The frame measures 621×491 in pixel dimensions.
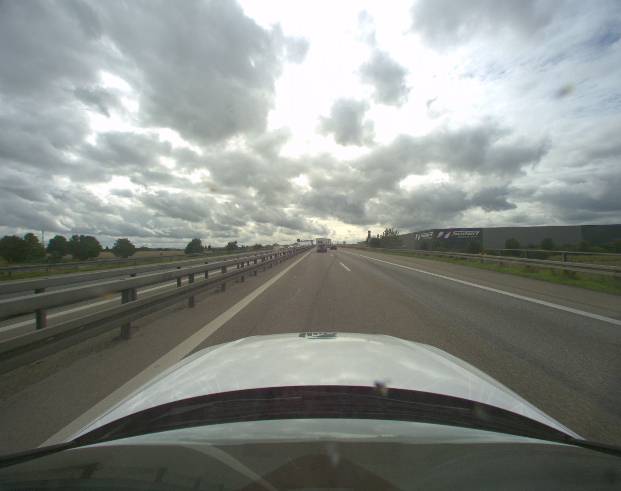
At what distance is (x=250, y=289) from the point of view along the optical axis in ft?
26.6

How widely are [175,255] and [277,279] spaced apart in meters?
27.3

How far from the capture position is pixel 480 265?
14546 millimetres

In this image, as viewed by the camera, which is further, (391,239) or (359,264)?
(391,239)

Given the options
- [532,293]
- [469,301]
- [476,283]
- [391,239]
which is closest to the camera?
[469,301]

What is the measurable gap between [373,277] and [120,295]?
8.57 m

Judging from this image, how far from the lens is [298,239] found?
54166mm

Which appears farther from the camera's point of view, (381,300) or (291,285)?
(291,285)

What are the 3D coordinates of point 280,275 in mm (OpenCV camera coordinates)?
(-1686, 1550, 11508)

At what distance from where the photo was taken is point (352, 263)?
1831cm

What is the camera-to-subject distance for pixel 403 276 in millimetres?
10324

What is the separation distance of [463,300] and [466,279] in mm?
4048

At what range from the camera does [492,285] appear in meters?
8.14

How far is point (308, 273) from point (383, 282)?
4463 mm

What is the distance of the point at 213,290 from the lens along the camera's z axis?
25.5ft

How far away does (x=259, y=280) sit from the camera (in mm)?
10094

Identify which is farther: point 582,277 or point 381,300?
point 582,277

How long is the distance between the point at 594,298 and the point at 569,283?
2819 millimetres

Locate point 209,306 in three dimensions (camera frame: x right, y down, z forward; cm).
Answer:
(-266, 155, 589)

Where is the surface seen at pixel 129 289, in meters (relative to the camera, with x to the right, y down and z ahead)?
(-3.14, 0.76, 3.93)

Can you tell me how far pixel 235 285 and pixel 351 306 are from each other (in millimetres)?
5112

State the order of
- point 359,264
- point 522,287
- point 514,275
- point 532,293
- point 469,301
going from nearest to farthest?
point 469,301 → point 532,293 → point 522,287 → point 514,275 → point 359,264

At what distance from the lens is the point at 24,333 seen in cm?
427
